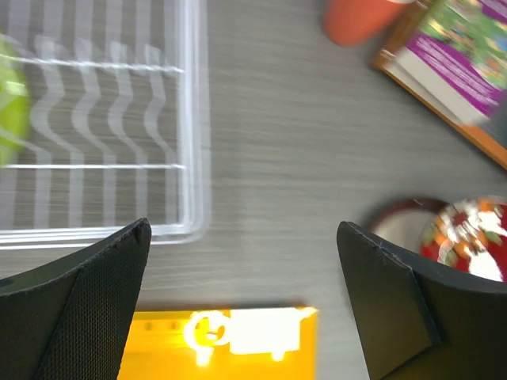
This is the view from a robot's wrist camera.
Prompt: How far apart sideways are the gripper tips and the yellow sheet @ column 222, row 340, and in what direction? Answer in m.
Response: Roughly 0.029 meters to the left.

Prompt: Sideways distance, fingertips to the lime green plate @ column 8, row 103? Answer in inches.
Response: It's 9.1 inches to the left.

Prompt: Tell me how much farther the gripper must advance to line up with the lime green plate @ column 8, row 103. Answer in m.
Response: 0.175 meters more.

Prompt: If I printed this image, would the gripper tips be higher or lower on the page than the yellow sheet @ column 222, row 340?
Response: The gripper tips are higher in the image.

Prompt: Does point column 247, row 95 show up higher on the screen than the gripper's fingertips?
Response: Yes.

